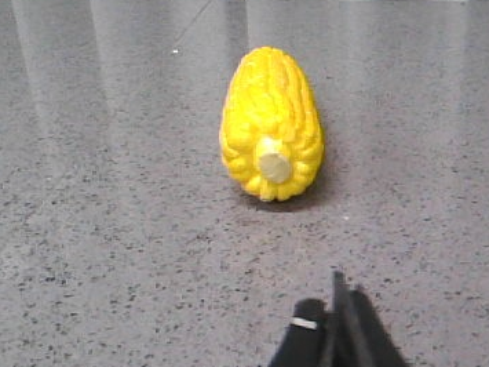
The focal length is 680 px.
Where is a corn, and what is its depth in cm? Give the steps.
Pixel: (270, 123)
Edges: (220, 130), (320, 118)
Size in pixels = √((320 - 220)² + (130 - 118)²) = 101 px
True size ≈ 5.0 cm
Distance = focal length · true size / size in pixels = 680 · 5.0 / 101 = 33.7 cm
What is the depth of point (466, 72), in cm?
51.4
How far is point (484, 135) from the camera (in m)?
0.41
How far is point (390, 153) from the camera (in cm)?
38.3
